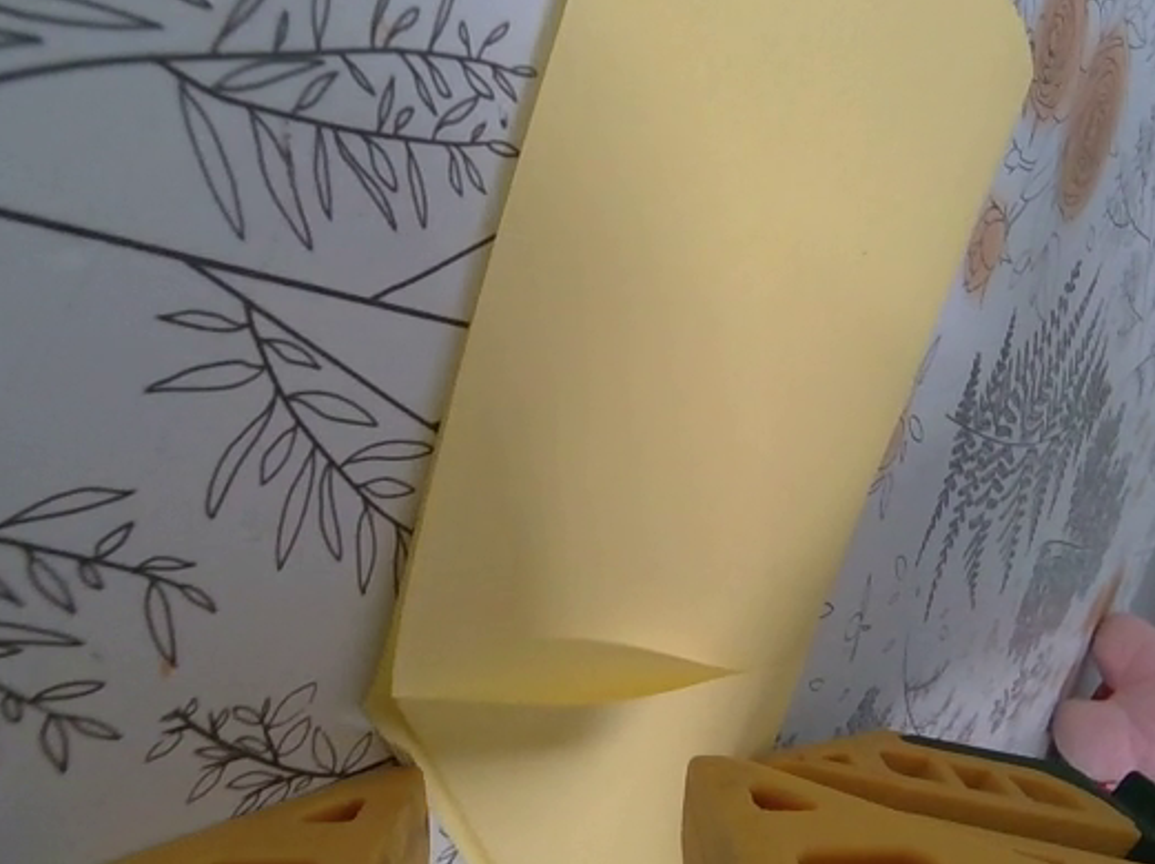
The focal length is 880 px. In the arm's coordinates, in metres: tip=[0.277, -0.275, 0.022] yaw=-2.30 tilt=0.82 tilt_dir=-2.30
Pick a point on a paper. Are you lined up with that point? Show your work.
Paper: pixel (772, 125)
Where the gripper would land, going straight down: (486, 756)
Gap right in the image ≈ 0.050 m
Gap up in the image ≈ 0.064 m
Image right, in the arm's axes = (cos(yaw), sin(yaw)) = (cos(-2.30), sin(-2.30)) = (-0.666, -0.746)
Image up, in the arm's axes = (-sin(yaw), cos(yaw)) = (0.746, -0.666)
Move = gap right × image right + gap up × image up = 0.050 × (-0.666, -0.746) + 0.064 × (0.746, -0.666) = (0.014, -0.080) m
New position = tip + move = (0.277, -0.275) + (0.014, -0.080) = (0.291, -0.355) m
Distance to move = √(0.014² + (-0.080)²) = 0.081 m
Lined up (within 0.02 m)? 0.081 ≥ 0.02, so no
